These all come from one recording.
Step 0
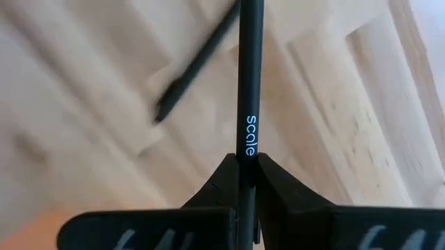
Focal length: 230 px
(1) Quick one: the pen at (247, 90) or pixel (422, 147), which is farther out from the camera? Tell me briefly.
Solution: Pixel (422, 147) is further.
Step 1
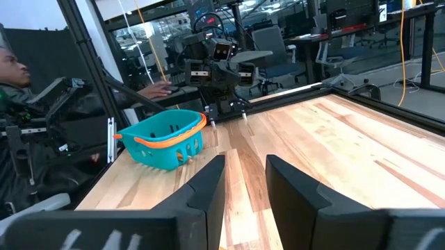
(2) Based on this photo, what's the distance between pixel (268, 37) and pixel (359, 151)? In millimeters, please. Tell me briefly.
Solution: I'd say 3130 millimetres.
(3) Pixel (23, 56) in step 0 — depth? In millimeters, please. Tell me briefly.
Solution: Maybe 175 millimetres.
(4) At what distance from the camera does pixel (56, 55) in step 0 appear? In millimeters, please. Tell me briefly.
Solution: Roughly 178 millimetres from the viewpoint.
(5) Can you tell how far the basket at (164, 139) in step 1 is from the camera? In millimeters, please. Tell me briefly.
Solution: That's 464 millimetres.
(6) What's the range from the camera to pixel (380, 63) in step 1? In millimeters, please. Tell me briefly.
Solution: About 3516 millimetres from the camera.
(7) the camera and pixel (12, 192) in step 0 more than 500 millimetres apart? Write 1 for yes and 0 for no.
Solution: 0
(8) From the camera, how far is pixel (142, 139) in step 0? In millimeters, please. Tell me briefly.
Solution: Around 207 millimetres.
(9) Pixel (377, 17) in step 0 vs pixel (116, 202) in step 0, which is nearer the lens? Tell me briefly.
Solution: Pixel (377, 17) in step 0 is nearer the lens.
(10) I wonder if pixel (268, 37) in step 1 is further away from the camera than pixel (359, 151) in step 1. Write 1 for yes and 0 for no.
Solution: 1
